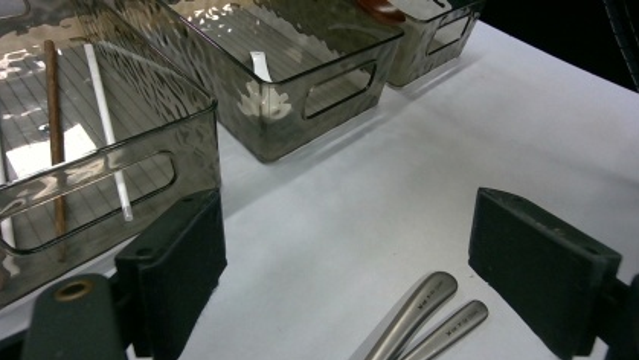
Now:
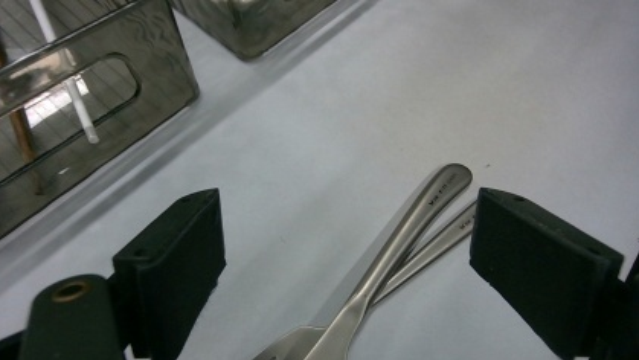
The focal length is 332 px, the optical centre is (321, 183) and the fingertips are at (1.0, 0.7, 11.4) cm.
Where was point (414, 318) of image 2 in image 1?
out of view
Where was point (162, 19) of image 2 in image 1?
[207, 128]
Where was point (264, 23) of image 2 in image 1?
[285, 134]
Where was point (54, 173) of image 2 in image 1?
[79, 244]
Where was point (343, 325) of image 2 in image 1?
out of view
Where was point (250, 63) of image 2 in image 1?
[268, 165]
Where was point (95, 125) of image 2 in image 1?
[131, 206]
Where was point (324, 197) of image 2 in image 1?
[322, 291]
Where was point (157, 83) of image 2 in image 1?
[189, 176]
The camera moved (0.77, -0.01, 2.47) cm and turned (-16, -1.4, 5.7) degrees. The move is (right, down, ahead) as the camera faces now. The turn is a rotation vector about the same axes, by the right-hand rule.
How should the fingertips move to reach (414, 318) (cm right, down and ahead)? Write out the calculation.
Match in image 1: out of view, so can't triangulate
Depth by eye ≈ 17.0 cm
Right of the camera = (x - centre x) × depth / focal length = (414 - 321) × 17.0 / 332 = 4.8 cm
Down from the camera = (y - centre y) × depth / focal length = (318 - 183) × 17.0 / 332 = 6.9 cm
Offset = (right, down, depth) - fingertips = (4.8, 6.9, 17.0) - (1.0, 0.7, 11.4) = (3.8, 6.2, 5.6) cm
Is that point where the fingertips would close? no
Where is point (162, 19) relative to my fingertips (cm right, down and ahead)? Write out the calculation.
Match in image 1: (207, 128)
Lens distortion: small
Corrected for the turn = (207, 128) rotated by (16, 1.4, -5.7) degrees = (197, 39)
Disparity in x = 197 - 162 = 35 px
Pixels from centre = 197 - 321 = -124 px
Depth = (focal length × move right - pixels from centre × move ahead) / disparity = (332 × 0.77 - (-124) × 2.47) / 35 = (255.64 - (-306.28)) / 35 = 561.92 / 35 = 16.1 cm
Right of the camera ≈ -7.8 cm
Down from the camera ≈ -8.1 cm
Offset = (right, down, depth) - fingertips = (-7.8, -8.1, 16.1) - (1.0, 0.7, 11.4) = (-8.8, -8.8, 4.7) cm
Is that point where the fingertips would close? no
